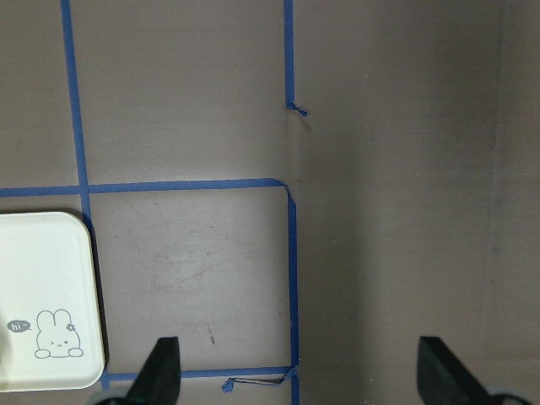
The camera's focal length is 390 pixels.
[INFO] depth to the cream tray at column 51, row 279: 46.7 cm
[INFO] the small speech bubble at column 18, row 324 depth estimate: 47.6 cm
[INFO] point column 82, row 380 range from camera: 48.8 cm
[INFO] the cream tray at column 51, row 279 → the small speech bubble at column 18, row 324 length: 7.3 cm
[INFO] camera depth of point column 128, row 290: 47.3 cm
